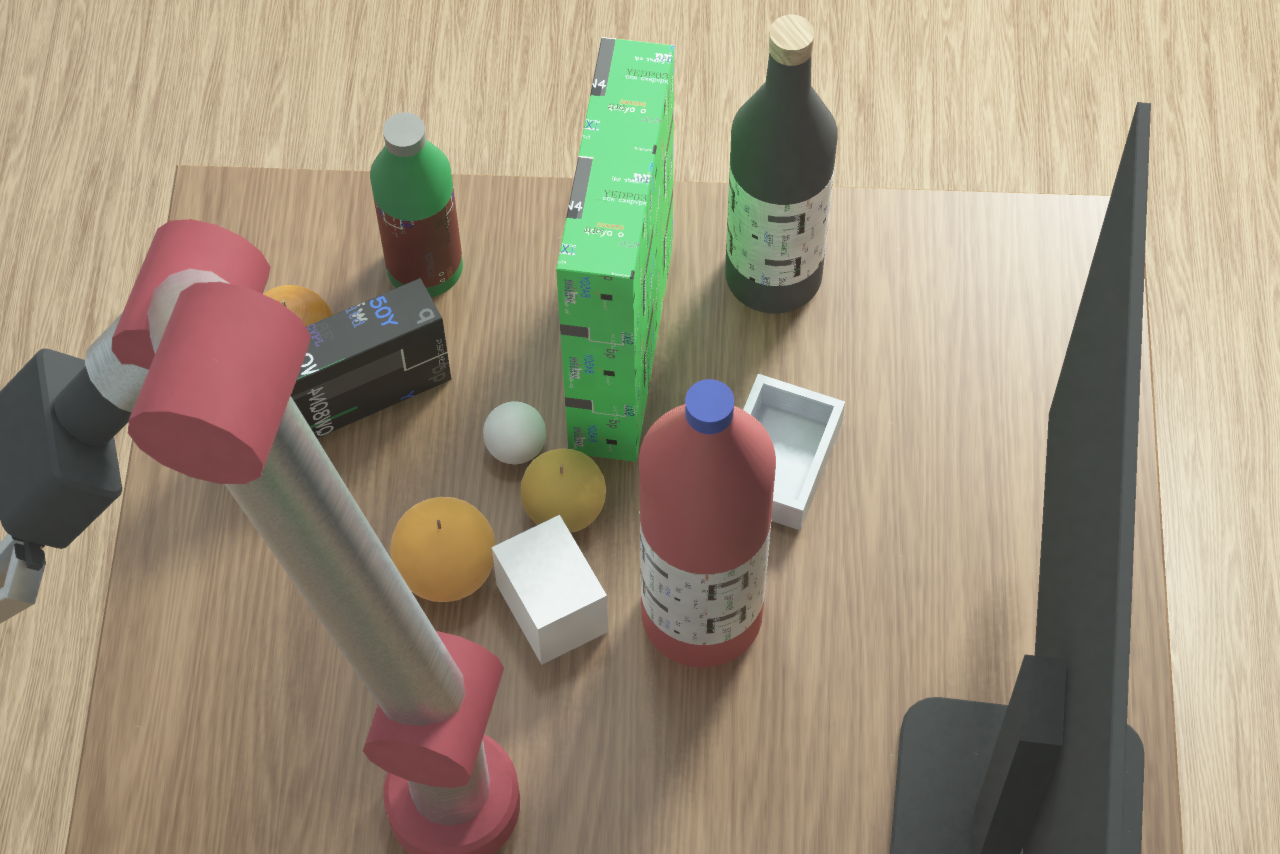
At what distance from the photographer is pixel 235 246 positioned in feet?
4.68

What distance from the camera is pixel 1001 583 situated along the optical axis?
5.916 feet

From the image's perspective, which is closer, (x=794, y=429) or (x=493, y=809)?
(x=493, y=809)

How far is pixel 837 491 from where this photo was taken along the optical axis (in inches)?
72.45

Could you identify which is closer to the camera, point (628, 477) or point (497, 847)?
point (497, 847)

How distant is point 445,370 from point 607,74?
0.943 ft

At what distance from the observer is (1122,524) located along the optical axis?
1.31 meters

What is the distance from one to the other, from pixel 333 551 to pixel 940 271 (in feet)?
2.40

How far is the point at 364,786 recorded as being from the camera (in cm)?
173.1

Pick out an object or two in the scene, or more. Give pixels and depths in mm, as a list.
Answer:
- block (550, 589): 1735 mm
- bottle (780, 180): 1756 mm

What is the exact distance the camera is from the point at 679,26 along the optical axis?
2.92 m

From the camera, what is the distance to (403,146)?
69.74 inches

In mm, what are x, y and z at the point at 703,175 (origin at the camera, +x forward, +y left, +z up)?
(2817, -72, 286)

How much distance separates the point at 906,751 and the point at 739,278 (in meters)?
0.39

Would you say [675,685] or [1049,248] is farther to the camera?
[1049,248]

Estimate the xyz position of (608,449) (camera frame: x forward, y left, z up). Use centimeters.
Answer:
(184.2, 2.3, -1.7)

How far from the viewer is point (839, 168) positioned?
2.82 metres

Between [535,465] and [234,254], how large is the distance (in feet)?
1.39
